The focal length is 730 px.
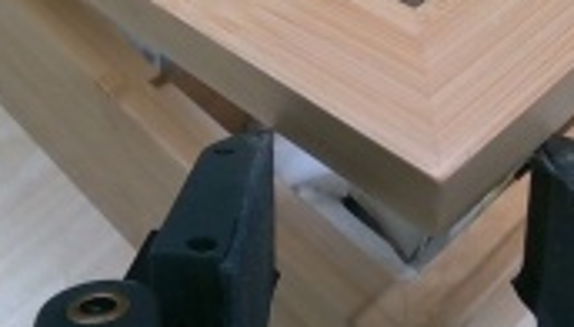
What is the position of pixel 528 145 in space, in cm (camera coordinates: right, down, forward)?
(3.1, -0.2, 9.1)

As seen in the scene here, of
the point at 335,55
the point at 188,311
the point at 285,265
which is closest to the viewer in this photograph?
the point at 188,311

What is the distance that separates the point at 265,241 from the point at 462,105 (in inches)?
1.20

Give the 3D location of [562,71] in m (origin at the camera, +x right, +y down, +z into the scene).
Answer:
(0.035, -0.012, 0.088)

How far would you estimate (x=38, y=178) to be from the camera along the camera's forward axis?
23.2 cm

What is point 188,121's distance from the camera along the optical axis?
14.6 centimetres

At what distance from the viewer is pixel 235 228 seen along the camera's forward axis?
0.079 m

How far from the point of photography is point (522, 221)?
13.4 centimetres

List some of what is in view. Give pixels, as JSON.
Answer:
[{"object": "box wall", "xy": [55, 141]}]

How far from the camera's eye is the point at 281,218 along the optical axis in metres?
0.136

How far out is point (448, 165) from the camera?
0.081m

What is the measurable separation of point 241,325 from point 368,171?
25mm

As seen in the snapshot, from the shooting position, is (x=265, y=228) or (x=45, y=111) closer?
(x=265, y=228)

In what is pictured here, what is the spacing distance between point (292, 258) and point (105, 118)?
2.35 inches

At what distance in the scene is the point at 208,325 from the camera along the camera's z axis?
0.245 feet

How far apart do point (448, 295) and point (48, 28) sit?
0.348ft

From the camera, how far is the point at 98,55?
16.1cm

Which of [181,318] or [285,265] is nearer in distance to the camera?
[181,318]
